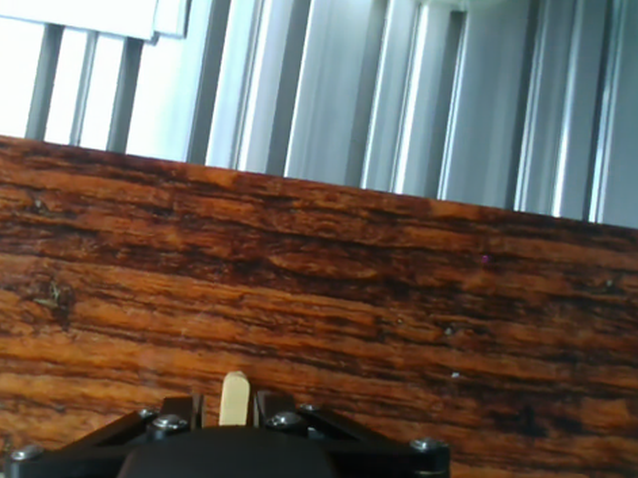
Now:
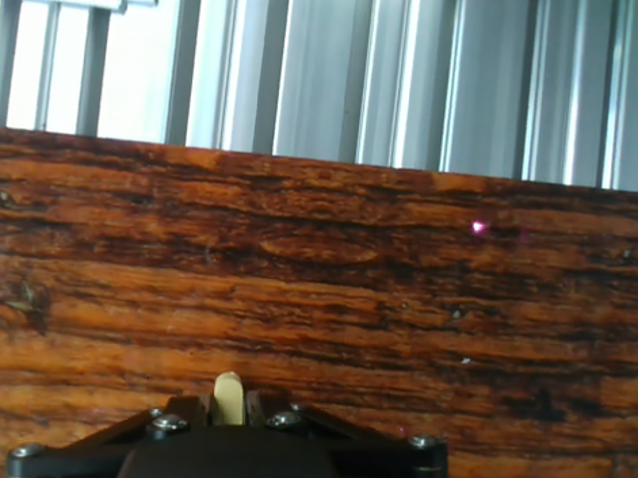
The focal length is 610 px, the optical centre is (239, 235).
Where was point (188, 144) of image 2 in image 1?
[208, 163]
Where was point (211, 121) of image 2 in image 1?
[230, 144]
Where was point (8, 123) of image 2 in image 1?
[46, 138]
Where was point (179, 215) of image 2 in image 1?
[196, 228]
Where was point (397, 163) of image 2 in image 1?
[398, 187]
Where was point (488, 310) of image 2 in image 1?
[477, 329]
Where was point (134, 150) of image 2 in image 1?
[158, 167]
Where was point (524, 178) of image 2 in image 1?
[516, 207]
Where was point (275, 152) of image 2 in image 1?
[286, 174]
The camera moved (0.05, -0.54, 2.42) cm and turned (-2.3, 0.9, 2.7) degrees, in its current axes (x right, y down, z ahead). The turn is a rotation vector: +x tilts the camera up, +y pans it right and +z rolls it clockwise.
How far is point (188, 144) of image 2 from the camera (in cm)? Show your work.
Match in image 1: (208, 163)
Lens distortion: small
Without the rotation = (208, 163) rotated by (2.3, -0.9, -2.7) degrees = (194, 140)
Shift in x = 194 − 188 = 6 px, too small to triangulate
Depth by eye ≈ 27.3 cm
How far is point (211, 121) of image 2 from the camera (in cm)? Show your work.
Match in image 1: (230, 144)
Lens distortion: small
Without the rotation = (230, 144) rotated by (2.3, -0.9, -2.7) degrees = (215, 120)
Shift in x = 215 − 211 = 4 px, too small to triangulate
Depth by eye ≈ 27.4 cm
